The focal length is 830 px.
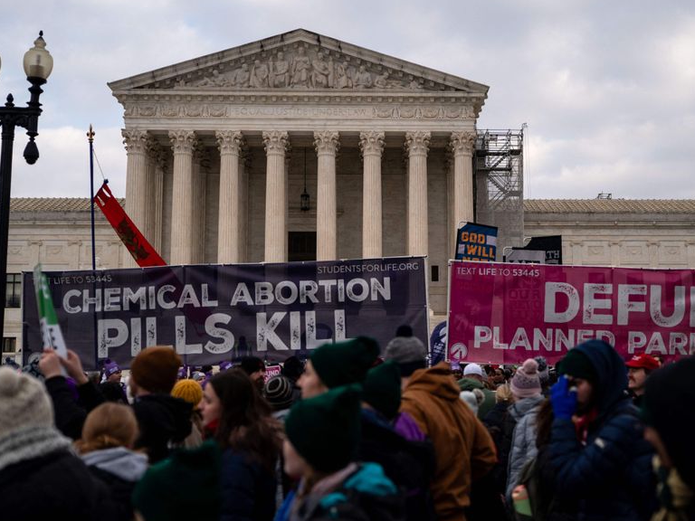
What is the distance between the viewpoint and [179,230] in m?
42.9

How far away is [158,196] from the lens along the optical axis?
46.4 metres

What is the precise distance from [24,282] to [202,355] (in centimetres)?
281

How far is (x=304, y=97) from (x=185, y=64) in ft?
21.0

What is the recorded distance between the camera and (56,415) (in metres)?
5.10

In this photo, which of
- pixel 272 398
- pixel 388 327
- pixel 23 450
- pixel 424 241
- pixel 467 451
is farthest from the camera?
pixel 424 241

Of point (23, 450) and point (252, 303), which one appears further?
point (252, 303)

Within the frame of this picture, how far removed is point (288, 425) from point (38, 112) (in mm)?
11296

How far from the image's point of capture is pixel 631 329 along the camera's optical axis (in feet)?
38.8

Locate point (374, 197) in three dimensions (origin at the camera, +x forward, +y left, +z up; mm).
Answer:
(42670, -1384, 3249)

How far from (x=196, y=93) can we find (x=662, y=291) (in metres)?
35.4

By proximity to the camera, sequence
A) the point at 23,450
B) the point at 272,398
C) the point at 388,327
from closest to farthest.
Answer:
1. the point at 23,450
2. the point at 272,398
3. the point at 388,327

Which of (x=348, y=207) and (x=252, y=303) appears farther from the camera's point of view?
(x=348, y=207)

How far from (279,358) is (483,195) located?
3759 centimetres

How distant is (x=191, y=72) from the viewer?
43.9 meters

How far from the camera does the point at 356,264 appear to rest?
12.0m

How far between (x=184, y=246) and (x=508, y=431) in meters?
36.1

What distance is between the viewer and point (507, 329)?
11.7 metres

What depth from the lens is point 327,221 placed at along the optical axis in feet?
141

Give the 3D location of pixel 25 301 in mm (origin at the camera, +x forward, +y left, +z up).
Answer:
(11862, 4520, -578)

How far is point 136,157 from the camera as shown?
4339 cm

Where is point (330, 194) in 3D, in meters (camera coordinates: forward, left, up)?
(42.96, 0.86, 3.40)
